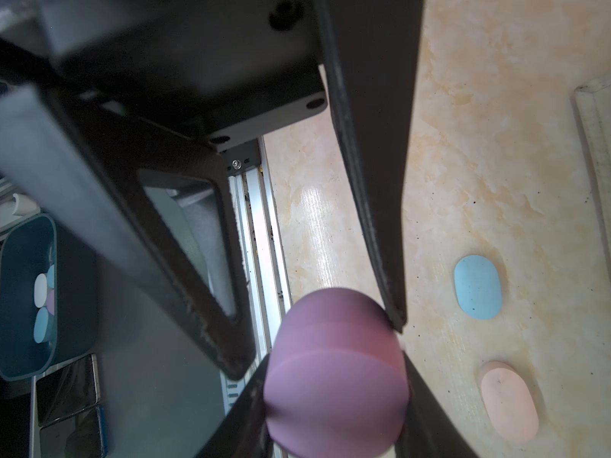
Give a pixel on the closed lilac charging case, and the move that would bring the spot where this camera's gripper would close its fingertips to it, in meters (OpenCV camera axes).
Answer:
[335, 381], offset (-0.002, -0.009, -0.026)

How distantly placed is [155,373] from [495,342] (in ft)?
1.567

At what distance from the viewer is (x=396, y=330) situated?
8.6 centimetres

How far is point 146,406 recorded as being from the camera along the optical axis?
43.6cm

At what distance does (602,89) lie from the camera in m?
0.215

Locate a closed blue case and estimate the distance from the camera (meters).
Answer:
(478, 292), 0.241 meters

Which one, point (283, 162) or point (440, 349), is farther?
point (283, 162)

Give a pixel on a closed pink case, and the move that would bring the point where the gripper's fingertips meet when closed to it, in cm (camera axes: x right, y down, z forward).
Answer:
(509, 400), offset (17.8, 10.0, 12.6)

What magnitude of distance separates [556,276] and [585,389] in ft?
0.321

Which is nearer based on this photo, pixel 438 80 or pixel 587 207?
pixel 587 207

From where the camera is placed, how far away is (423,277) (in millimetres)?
285

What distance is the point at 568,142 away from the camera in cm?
23.6

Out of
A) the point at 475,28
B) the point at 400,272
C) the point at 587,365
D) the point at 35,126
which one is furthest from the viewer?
the point at 475,28

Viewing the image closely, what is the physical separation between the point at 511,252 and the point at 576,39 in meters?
0.226

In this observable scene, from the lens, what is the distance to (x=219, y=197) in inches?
4.08

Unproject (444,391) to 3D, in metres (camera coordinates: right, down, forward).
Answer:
(0.151, 0.163, 0.267)

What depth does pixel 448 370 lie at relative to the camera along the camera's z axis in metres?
0.266

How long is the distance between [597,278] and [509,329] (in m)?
0.092

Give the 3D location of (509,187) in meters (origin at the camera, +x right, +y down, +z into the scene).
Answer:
(0.223, -0.042, 0.256)

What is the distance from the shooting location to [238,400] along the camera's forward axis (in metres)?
0.077
